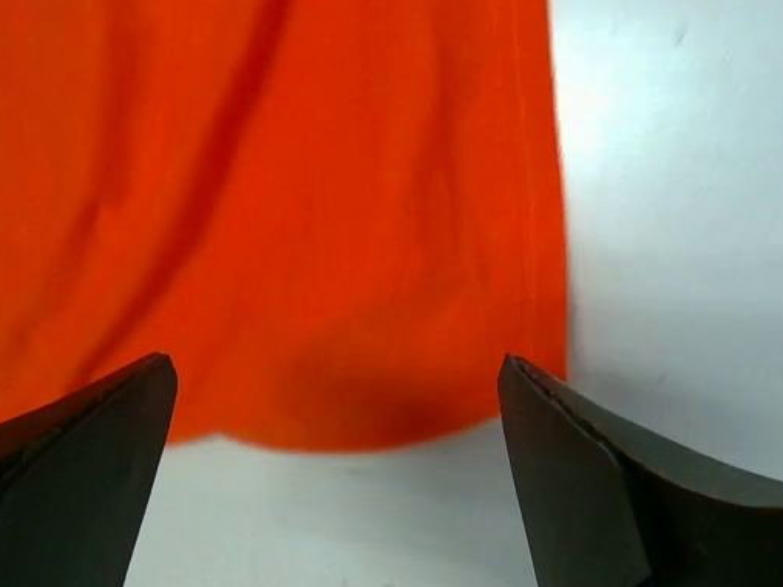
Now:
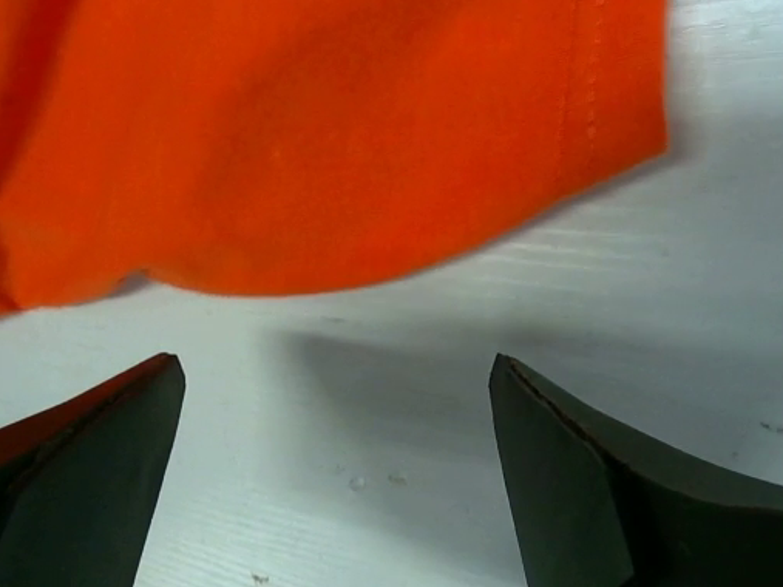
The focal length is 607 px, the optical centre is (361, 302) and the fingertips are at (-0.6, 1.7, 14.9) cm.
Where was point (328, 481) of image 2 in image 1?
out of view
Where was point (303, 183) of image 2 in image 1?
[351, 380]
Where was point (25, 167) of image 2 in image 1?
[132, 350]
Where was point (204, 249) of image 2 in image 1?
[271, 416]
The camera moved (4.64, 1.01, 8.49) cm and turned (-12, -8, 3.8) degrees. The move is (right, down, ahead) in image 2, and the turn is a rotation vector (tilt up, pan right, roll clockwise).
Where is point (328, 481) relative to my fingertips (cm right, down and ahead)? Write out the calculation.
Match in image 1: out of view, so can't triangulate
Estimated depth: about 19.2 cm
Right of the camera = (x - centre x) * depth / focal length = (328 - 361) * 19.2 / 607 = -1.0 cm
Down from the camera = (y - centre y) * depth / focal length = (481 - 302) * 19.2 / 607 = 5.7 cm
From the fingertips = (right, down, depth) - fingertips = (-1.0, 5.7, 19.2) - (-0.6, 1.7, 14.9) = (-0.4, 4.0, 4.3) cm
Is that point where the fingertips would close? no
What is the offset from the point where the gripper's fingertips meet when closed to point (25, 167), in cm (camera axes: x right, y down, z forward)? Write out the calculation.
Match in image 1: (132, 350)
Lens distortion: small
With the camera's turn undone = (132, 350) rotated by (12, 8, -3.8) degrees = (224, 235)
Disparity in x = 224 - 25 = 199 px
Pixels from centre = 224 - 361 = -137 px
Depth = (focal length * move right - pixels from centre * move ahead) / disparity = (607 * 4.64 - (-137) * 8.49) / 199 = (2816.48 - (-1163.13)) / 199 = 3979.61 / 199 = 20.0 cm
Right of the camera = (x - centre x) * depth / focal length = (25 - 361) * 20.0 / 607 = -11.1 cm
Down from the camera = (y - centre y) * depth / focal length = (167 - 302) * 20.0 / 607 = -4.4 cm
From the fingertips = (right, down, depth) - fingertips = (-11.1, -4.4, 20.0) - (-0.6, 1.7, 14.9) = (-10.5, -6.1, 5.1) cm
Is that point where the fingertips would close? no
